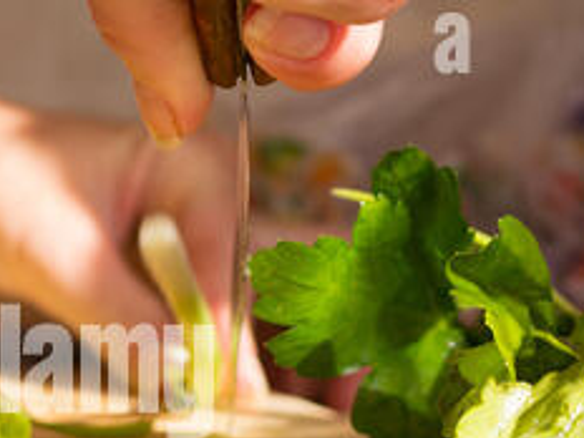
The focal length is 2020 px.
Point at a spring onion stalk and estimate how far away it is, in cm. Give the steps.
Position in the image: (182, 305)
Edges: (154, 215), (210, 404)
Span in the image = √((210 − 154)² + (404 − 215)²) = 197 px
Actual span ≈ 5.8 cm
Depth = focal length × actual span ÷ span in the image = 2020 × 5.8 ÷ 197 = 59.5 cm
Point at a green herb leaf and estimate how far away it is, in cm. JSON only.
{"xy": [378, 308], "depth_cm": 45.3}
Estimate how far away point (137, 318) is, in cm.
60.9
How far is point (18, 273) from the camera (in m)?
0.65
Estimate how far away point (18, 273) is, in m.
0.65
